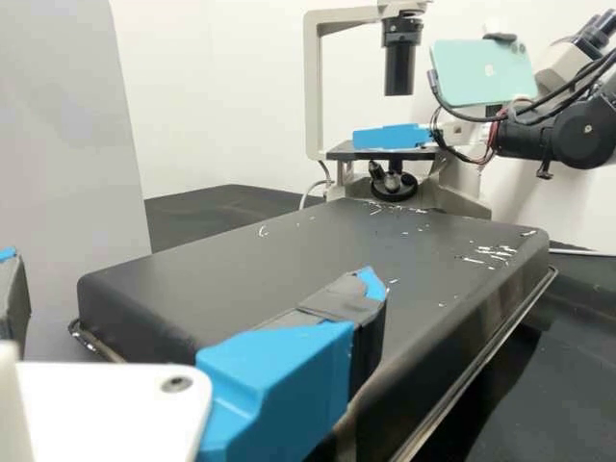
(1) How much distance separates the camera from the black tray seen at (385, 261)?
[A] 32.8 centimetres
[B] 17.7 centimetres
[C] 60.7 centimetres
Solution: A
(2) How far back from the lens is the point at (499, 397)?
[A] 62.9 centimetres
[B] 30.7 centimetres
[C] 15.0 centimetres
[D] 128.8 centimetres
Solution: B
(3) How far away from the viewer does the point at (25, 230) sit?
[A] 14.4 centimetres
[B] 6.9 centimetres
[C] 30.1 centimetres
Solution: C
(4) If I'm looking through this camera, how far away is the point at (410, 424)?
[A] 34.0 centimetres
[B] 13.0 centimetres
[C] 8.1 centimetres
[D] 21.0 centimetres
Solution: D
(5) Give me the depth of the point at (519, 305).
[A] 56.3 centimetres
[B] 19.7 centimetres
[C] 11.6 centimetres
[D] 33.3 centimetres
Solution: D
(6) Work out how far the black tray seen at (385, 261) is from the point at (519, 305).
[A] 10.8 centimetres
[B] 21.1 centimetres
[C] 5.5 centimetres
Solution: A
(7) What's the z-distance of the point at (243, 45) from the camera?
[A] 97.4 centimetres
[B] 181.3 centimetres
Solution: A
